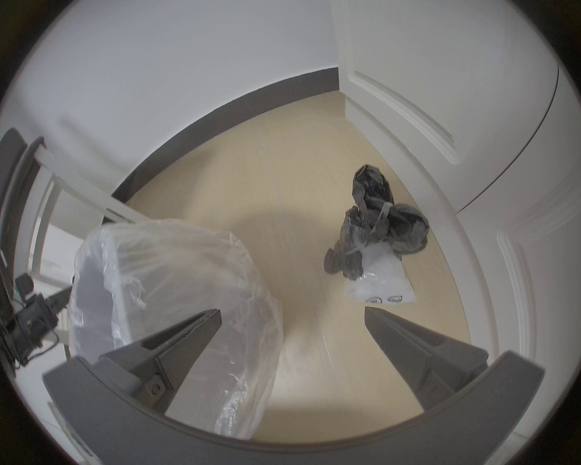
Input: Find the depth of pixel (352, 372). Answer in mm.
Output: 192 millimetres
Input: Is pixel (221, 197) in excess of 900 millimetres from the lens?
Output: Nope
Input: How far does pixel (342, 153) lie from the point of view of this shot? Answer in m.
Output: 0.346 metres
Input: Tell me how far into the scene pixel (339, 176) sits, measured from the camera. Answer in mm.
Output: 324 millimetres
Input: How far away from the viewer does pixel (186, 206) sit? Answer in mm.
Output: 414 millimetres
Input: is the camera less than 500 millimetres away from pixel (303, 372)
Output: Yep
